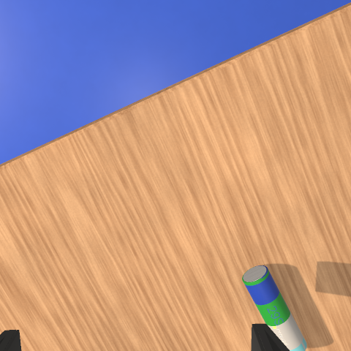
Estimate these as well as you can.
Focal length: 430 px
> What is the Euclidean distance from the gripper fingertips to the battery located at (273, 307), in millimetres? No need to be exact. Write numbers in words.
Ninety-nine millimetres
